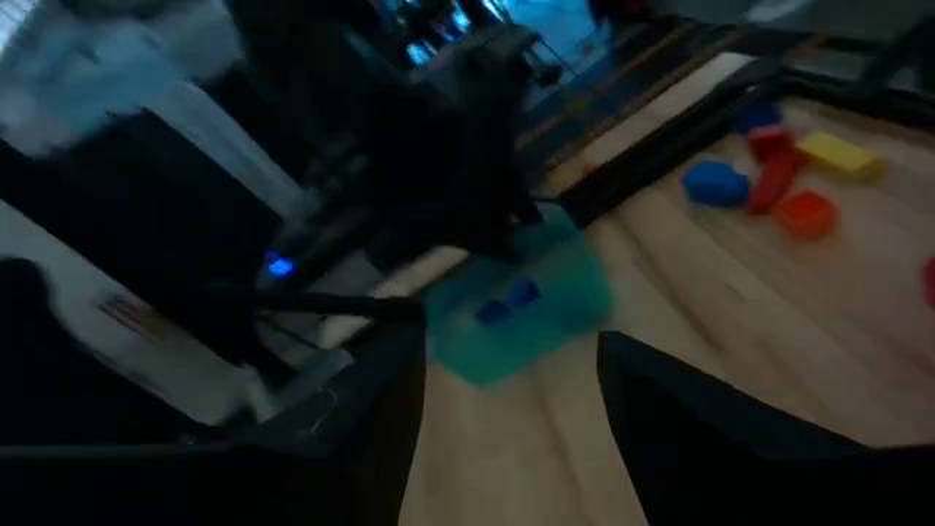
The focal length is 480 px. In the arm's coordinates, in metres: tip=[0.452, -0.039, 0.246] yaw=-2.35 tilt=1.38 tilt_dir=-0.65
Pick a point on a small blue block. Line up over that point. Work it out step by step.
Small blue block: at (716, 184)
Spot straight below the gripper: below the picture
Error right in the picture ≈ 0.123 m
Error up in the picture ≈ 0.339 m
Picture right, in the arm's axes = (cos(yaw), sin(yaw)) = (cos(-2.35), sin(-2.35)) = (-0.703, -0.711)
Picture up, in the arm's axes = (-sin(yaw), cos(yaw)) = (0.711, -0.703)
Move = error right × picture right + error up × picture up = 0.123 × (-0.703, -0.711) + 0.339 × (0.711, -0.703) = (0.155, -0.326) m
Goal = tip + move = (0.452, -0.039) + (0.155, -0.326) = (0.607, -0.365) m
Length of the move = √(0.155² + (-0.326)²) = 0.361 m
Lined up before moving (within 0.02 m)? 0.361 ≥ 0.02, so no
